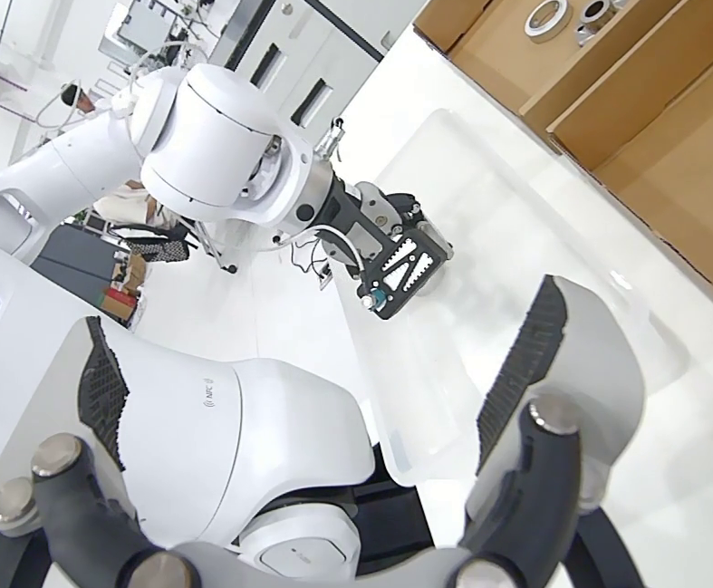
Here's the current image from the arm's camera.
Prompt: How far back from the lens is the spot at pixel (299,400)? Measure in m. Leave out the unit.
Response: 0.517

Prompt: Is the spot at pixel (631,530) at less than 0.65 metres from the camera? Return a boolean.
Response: true

